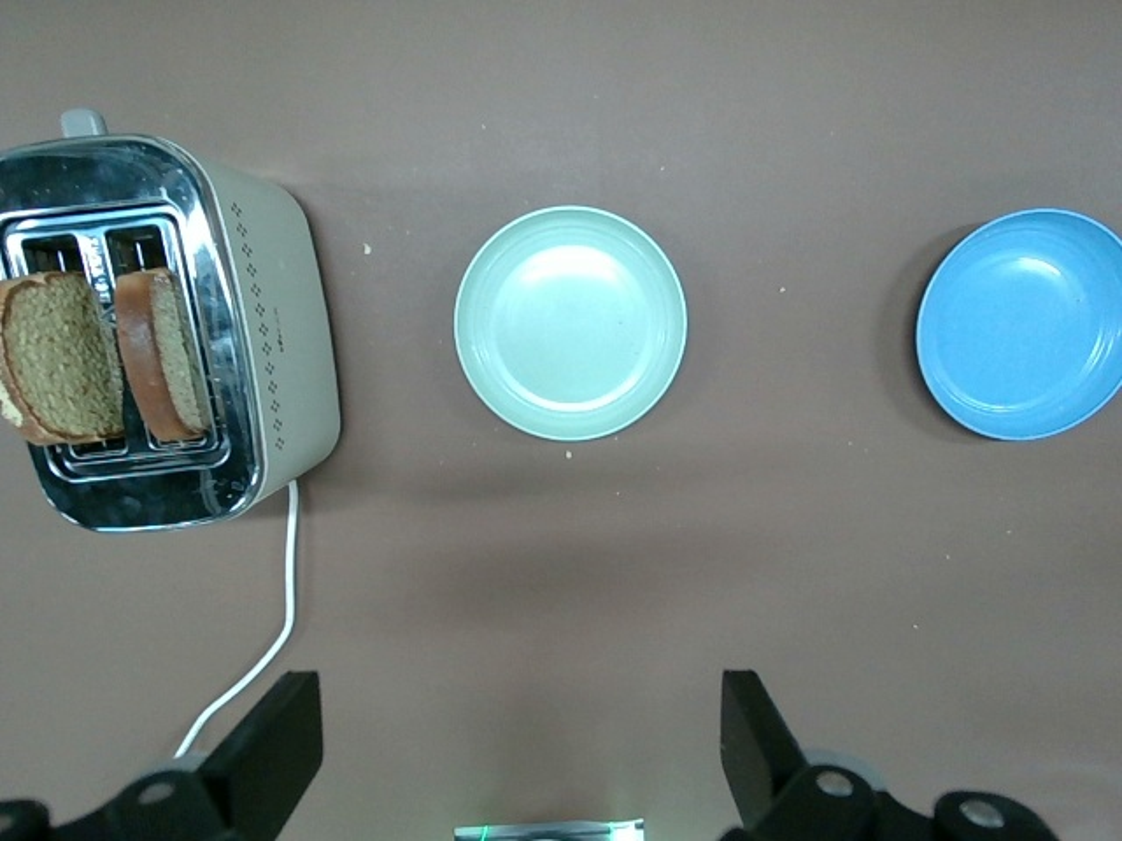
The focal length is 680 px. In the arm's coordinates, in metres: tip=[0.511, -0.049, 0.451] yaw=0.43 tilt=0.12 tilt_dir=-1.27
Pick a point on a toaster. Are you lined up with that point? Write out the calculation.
Toaster: at (102, 205)
Where the gripper would land: (563, 392)
Error right in the picture ≈ -0.273 m
Error up in the picture ≈ 0.147 m
Picture right, in the arm's axes = (cos(yaw), sin(yaw)) = (cos(0.43), sin(0.43)) = (0.909, 0.417)
Picture up, in the arm's axes = (-sin(yaw), cos(yaw)) = (-0.417, 0.909)
Move = error right * picture right + error up * picture up = -0.273 * (0.909, 0.417) + 0.147 * (-0.417, 0.909) = (-0.309, 0.020) m
Target = tip + move = (0.511, -0.049) + (-0.309, 0.020) = (0.202, -0.029) m
Distance to move = sqrt((-0.309)^2 + 0.020^2) = 0.310 m
Lined up (within 0.02 m)? 0.310 >= 0.02, so no
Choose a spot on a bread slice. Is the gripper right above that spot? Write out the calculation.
Bread slice: at (60, 368)
Where the gripper would land: (563, 392)
Error right in the picture ≈ -0.304 m
Error up in the picture ≈ 0.052 m
Picture right, in the arm's axes = (cos(yaw), sin(yaw)) = (cos(0.43), sin(0.43)) = (0.909, 0.417)
Picture up, in the arm's axes = (-sin(yaw), cos(yaw)) = (-0.417, 0.909)
Move = error right * picture right + error up * picture up = -0.304 * (0.909, 0.417) + 0.052 * (-0.417, 0.909) = (-0.298, -0.079) m
Target = tip + move = (0.511, -0.049) + (-0.298, -0.079) = (0.213, -0.128) m
Distance to move = sqrt((-0.298)^2 + (-0.079)^2) = 0.308 m
Lined up (within 0.02 m)? 0.308 >= 0.02, so no
